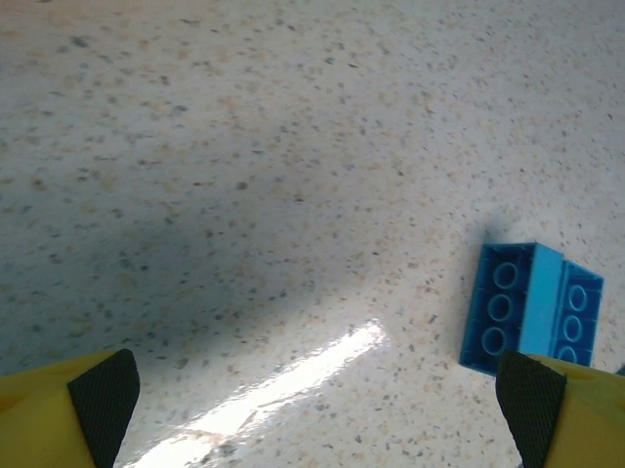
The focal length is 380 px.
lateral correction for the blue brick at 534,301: right
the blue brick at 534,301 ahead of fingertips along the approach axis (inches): 2.8
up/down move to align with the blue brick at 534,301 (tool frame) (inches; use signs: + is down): 1.2
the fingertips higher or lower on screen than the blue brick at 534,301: lower
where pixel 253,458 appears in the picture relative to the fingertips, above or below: below
